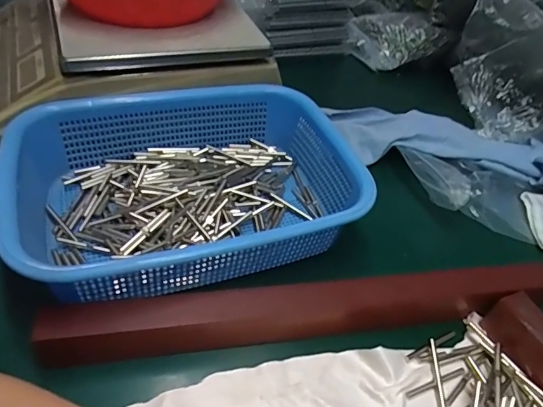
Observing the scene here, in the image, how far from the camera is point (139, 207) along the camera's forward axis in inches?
15.02

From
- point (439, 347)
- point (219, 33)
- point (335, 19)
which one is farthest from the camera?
point (335, 19)

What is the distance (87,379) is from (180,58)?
28.4 centimetres

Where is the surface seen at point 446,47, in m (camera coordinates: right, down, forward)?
(0.287, -0.256, 0.691)

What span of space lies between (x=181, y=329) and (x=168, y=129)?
224mm

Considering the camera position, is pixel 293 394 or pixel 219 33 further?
pixel 219 33

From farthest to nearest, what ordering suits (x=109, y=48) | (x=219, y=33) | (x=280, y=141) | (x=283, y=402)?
(x=280, y=141)
(x=219, y=33)
(x=109, y=48)
(x=283, y=402)

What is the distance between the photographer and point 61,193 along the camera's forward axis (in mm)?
396

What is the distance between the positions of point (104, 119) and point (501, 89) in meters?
0.489

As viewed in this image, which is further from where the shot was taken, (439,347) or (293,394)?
(439,347)

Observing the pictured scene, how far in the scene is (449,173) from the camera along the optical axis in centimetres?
44.2

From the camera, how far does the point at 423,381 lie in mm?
314

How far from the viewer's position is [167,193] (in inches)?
15.67

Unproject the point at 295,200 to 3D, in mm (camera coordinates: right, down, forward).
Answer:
(24, -4, 437)

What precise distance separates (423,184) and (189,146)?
253mm

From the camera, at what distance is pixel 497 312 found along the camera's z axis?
1.108 ft

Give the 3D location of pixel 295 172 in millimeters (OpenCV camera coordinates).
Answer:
(26, -33, 457)

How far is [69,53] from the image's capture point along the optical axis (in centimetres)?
37.0

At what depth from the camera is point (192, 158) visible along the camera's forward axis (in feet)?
1.408

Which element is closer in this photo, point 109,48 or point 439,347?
point 439,347

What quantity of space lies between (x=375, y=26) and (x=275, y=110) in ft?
1.103

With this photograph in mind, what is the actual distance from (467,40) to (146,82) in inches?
18.71

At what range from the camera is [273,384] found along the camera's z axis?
0.301 meters
